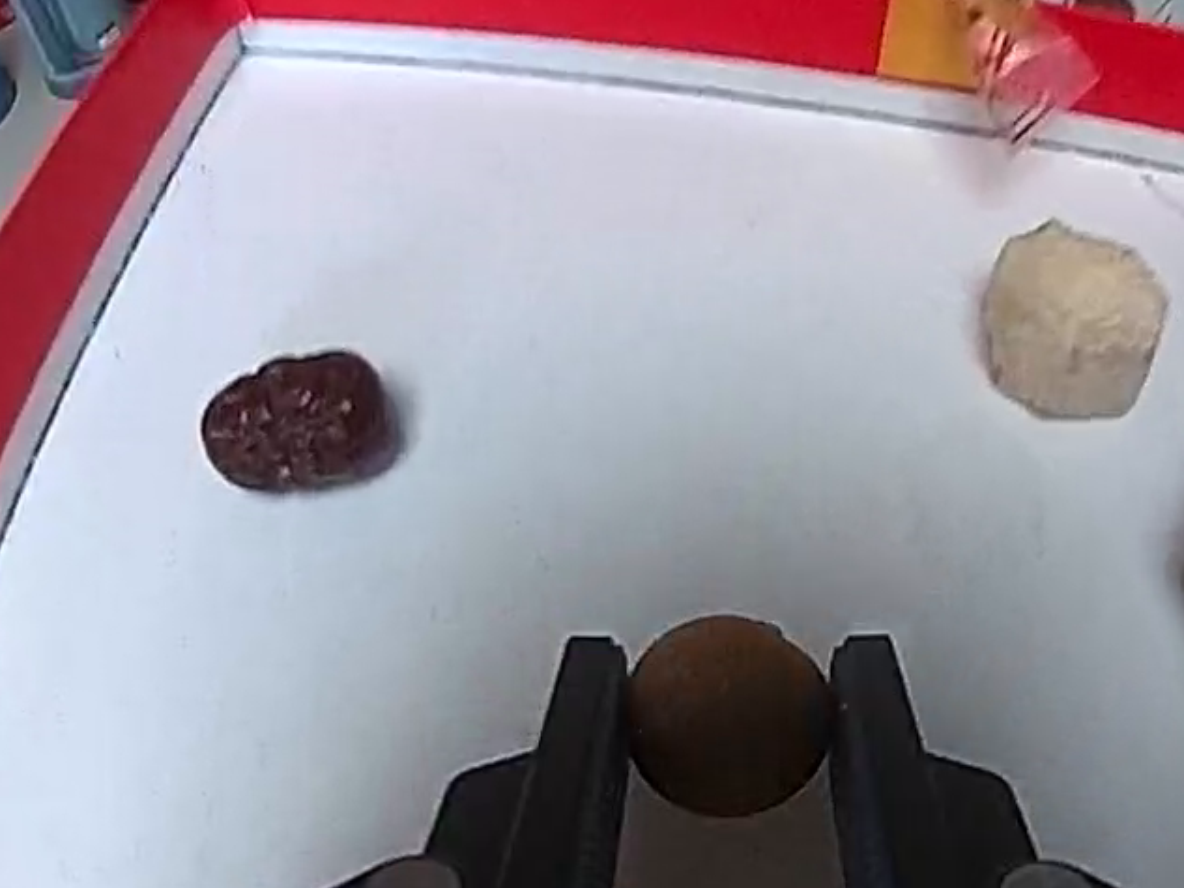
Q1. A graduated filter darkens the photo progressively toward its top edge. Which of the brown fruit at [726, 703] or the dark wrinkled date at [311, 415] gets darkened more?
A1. the dark wrinkled date

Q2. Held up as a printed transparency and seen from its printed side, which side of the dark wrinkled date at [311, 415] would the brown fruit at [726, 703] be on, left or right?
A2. right

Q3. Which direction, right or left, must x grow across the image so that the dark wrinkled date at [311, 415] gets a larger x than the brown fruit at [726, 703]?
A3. left

